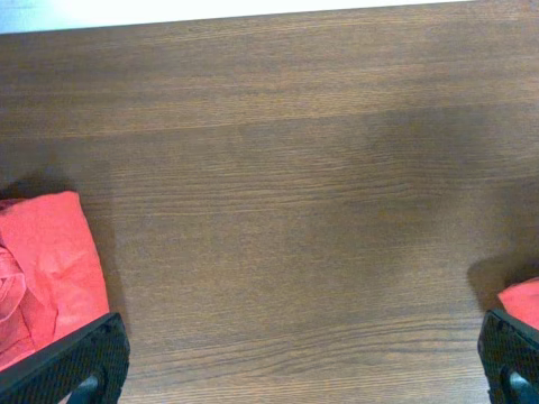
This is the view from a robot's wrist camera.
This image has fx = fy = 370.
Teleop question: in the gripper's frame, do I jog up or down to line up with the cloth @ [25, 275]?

down

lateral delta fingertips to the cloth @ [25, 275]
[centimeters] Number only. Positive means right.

-27.0

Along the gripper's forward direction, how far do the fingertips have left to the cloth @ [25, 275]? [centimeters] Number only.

20.8

